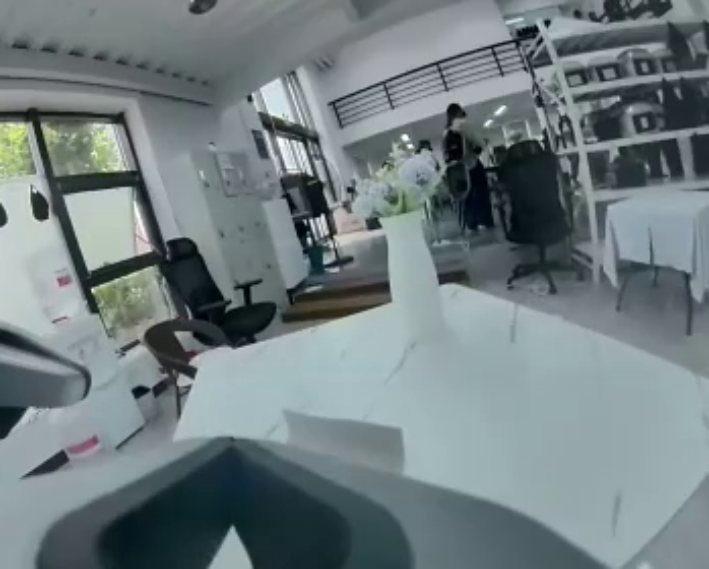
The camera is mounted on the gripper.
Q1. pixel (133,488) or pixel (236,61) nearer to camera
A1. pixel (133,488)

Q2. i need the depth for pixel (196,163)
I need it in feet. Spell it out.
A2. seven feet

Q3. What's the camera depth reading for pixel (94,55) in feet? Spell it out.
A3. five feet

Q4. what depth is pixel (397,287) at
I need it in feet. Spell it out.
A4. two feet

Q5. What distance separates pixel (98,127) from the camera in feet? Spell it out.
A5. seven feet

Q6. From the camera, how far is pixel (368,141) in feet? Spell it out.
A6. eighteen feet

